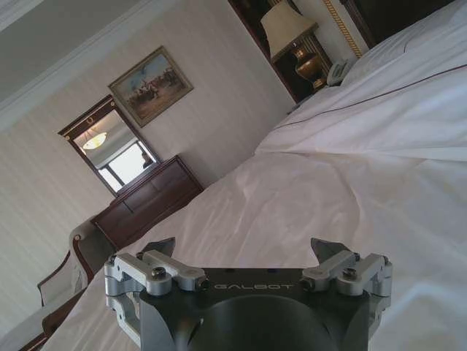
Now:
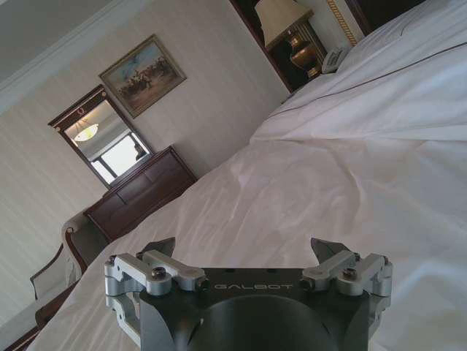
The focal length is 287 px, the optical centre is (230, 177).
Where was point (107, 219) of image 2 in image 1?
[114, 227]
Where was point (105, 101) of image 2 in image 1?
[114, 110]
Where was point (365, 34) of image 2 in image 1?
[369, 47]
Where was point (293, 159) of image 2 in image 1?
[297, 173]
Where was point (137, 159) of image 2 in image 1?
[144, 168]
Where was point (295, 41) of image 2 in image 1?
[301, 53]
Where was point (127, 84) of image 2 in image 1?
[135, 94]
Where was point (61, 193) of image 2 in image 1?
[69, 200]
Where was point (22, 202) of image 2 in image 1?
[31, 209]
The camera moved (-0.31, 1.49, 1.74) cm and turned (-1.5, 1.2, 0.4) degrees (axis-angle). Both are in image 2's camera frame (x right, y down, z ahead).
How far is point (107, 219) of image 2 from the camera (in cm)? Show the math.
Match in image 1: (114, 227)
Lens distortion: small
With the camera's turn undone = (114, 227) rotated by (1.5, -1.2, -0.4) degrees = (108, 221)
Parallax in y = 221 - 219 = 2 px, too small to triangulate
Depth ≈ 297.7 cm
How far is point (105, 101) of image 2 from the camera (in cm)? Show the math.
Match in image 1: (114, 110)
Lens distortion: small
With the camera's turn undone = (114, 110) rotated by (1.5, -1.2, -0.4) degrees = (106, 102)
Parallax in x = 106 - 105 = 1 px, too small to triangulate
Depth ≈ 321.6 cm
